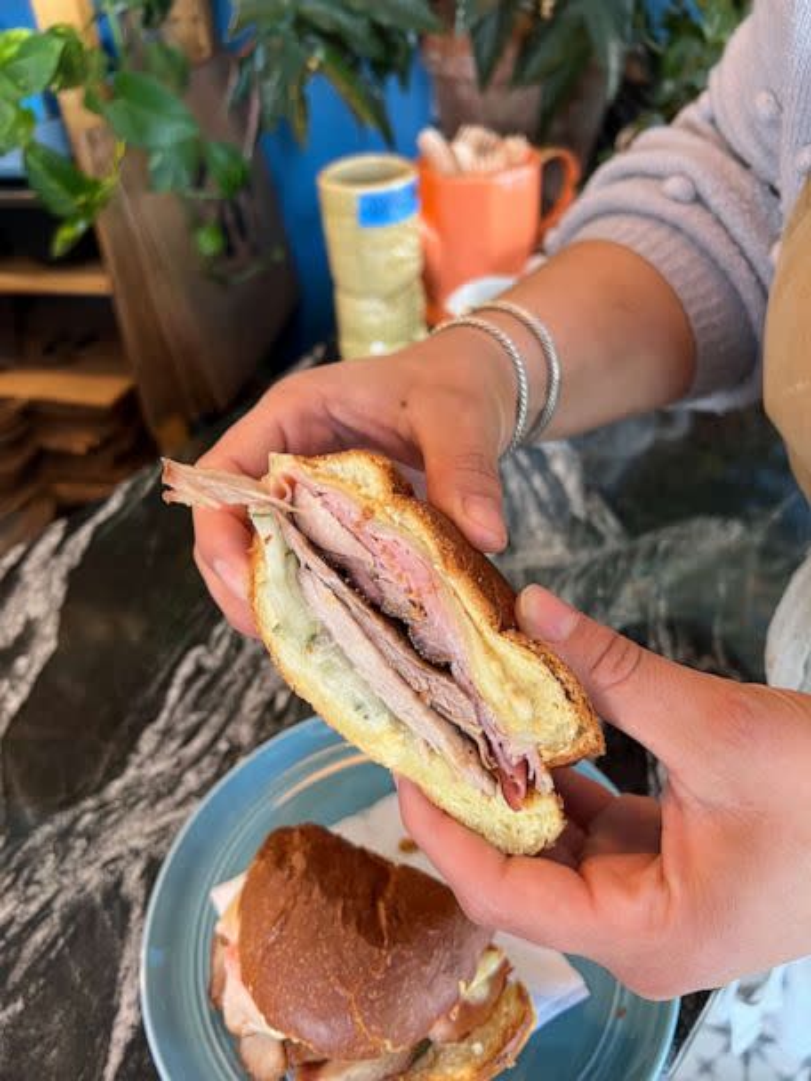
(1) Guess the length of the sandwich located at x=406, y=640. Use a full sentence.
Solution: The length of the sandwich located at x=406, y=640 is about 13.3cm.
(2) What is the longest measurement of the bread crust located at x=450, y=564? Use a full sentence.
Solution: At its longest, the bread crust located at x=450, y=564 measures roughly 9.6cm.
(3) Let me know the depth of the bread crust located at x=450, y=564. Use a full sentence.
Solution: Looking through the camera, the bread crust located at x=450, y=564 is about 32.5cm away.
